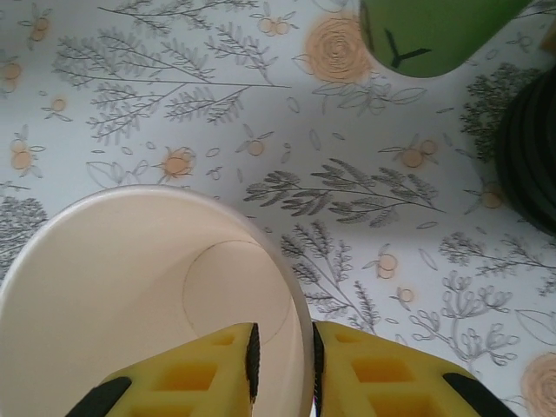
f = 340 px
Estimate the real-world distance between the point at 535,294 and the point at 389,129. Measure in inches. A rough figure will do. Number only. 5
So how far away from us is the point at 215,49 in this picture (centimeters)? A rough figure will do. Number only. 21
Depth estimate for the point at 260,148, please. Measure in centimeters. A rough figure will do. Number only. 20
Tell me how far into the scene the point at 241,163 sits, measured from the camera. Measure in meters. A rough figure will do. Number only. 0.20
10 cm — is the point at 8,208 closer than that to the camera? no
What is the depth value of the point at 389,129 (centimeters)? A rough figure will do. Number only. 19
